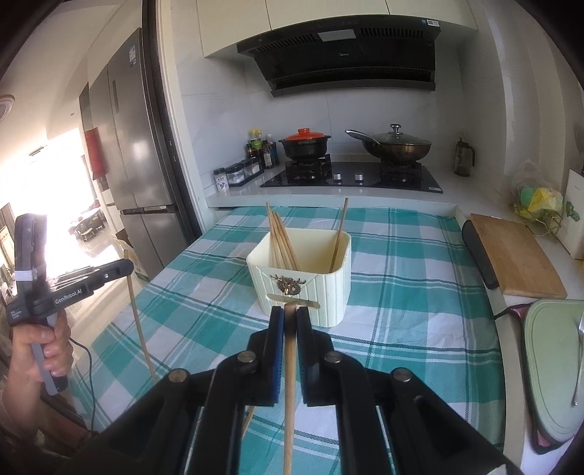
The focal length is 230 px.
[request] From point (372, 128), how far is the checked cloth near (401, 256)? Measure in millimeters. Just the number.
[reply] 873
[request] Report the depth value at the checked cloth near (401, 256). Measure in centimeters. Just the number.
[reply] 50.1
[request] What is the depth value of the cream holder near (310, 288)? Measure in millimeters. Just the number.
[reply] 333
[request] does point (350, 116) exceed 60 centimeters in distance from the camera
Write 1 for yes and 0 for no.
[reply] 1
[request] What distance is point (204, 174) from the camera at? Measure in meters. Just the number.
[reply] 0.938
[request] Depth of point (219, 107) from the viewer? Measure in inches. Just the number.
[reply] 36.8
